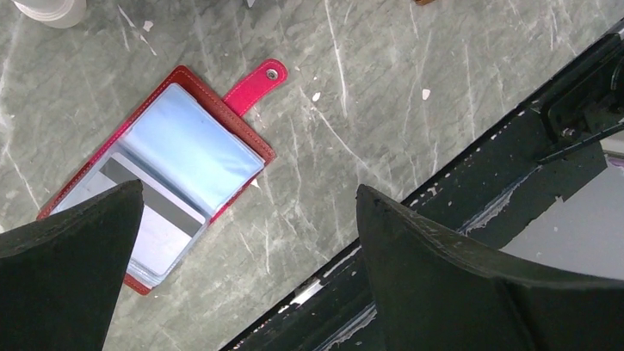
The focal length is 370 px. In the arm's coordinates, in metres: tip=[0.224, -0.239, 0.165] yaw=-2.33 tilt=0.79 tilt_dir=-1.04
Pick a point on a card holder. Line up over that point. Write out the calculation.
Card holder: pixel (217, 146)
Going straight down, the gripper lands at: (208, 145)
Offset right in the picture: about 0.007 m
Offset up in the picture: about -0.002 m
Picture right, in the arm's axes = (cos(yaw), sin(yaw)) = (cos(-2.33), sin(-2.33)) = (-0.688, -0.725)
Picture up, in the arm's axes = (-sin(yaw), cos(yaw)) = (0.725, -0.688)
Move = offset right * picture right + offset up * picture up = 0.007 * (-0.688, -0.725) + (-0.002) * (0.725, -0.688) = (-0.006, -0.004) m
Target = tip + move = (0.224, -0.239) + (-0.006, -0.004) = (0.218, -0.243) m
Length of the move = sqrt((-0.006)^2 + (-0.004)^2) = 0.007 m
Lined up already (within 0.02 m)? 0.007 < 0.02, so yes
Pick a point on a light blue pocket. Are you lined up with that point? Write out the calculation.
Light blue pocket: pixel (179, 140)
Going straight down, the gripper lands at: (208, 145)
Offset right in the picture: about -0.021 m
Offset up in the picture: about 0.003 m
Picture right, in the arm's axes = (cos(yaw), sin(yaw)) = (cos(-2.33), sin(-2.33)) = (-0.688, -0.725)
Picture up, in the arm's axes = (-sin(yaw), cos(yaw)) = (0.725, -0.688)
Move = offset right * picture right + offset up * picture up = -0.021 * (-0.688, -0.725) + 0.003 * (0.725, -0.688) = (0.017, 0.013) m
Target = tip + move = (0.224, -0.239) + (0.017, 0.013) = (0.241, -0.226) m
Length of the move = sqrt(0.017^2 + 0.013^2) = 0.021 m
Lined up (within 0.02 m)? 0.021 >= 0.02, so no
